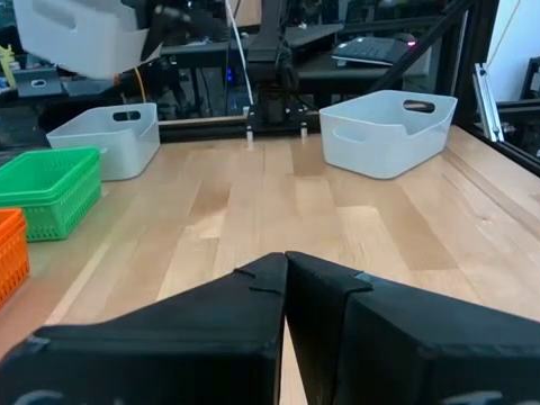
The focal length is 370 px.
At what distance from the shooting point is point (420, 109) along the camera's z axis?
615 mm

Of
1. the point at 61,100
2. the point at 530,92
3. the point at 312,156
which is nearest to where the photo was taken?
the point at 312,156

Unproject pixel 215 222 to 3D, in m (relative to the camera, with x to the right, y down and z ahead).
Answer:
(-0.068, 0.024, 0.450)

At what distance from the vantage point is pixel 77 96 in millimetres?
1593

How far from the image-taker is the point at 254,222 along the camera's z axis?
0.443 meters

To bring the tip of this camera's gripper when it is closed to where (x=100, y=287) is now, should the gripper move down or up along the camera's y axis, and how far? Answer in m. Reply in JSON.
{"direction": "down", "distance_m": 0.065}

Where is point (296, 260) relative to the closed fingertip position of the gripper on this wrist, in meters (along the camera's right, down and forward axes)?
(0.002, -0.005, -0.015)

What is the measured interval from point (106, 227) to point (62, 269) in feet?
0.280

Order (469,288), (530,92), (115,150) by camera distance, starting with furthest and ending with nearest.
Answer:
(530,92) → (115,150) → (469,288)

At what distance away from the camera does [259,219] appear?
0.448 metres

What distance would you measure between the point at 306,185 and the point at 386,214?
12.9cm

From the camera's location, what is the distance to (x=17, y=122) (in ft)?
8.809

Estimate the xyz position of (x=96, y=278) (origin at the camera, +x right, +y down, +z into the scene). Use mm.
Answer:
(-180, 79, 366)

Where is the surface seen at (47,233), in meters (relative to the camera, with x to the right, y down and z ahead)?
(-0.270, 0.038, 0.425)

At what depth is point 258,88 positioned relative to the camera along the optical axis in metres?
0.688

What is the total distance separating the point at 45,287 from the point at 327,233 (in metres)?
0.303

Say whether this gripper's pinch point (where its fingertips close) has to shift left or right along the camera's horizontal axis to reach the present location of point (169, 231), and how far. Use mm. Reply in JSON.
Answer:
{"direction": "left", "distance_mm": 128}

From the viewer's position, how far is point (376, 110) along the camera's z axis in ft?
2.099

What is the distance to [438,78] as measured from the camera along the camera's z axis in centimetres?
75.8

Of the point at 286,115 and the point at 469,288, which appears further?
the point at 286,115

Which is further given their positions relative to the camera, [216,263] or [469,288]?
[216,263]

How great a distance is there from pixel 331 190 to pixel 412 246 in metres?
0.152

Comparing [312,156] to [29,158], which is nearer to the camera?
[29,158]

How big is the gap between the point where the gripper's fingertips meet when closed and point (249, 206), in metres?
0.372

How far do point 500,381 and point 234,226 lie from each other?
40.9 cm

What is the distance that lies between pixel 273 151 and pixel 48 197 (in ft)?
1.228

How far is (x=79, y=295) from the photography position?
34.4 cm
